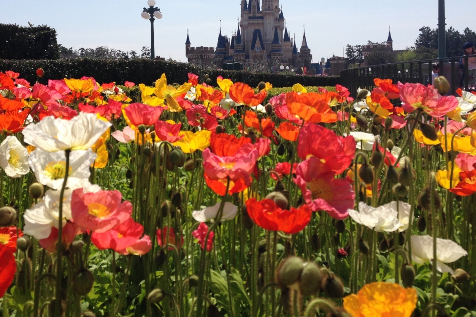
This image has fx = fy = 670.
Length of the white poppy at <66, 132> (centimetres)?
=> ~8.0 centimeters
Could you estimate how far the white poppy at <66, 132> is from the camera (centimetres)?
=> ~61.6 centimeters
